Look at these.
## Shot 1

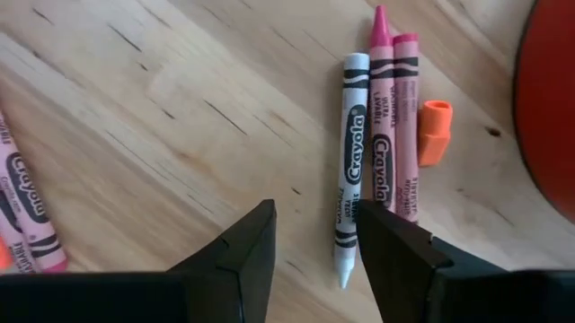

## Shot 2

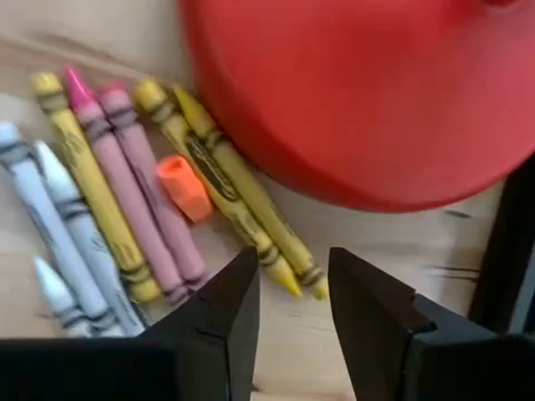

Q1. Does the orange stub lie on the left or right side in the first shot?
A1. Right.

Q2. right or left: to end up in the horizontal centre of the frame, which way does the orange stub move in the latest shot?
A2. Right.

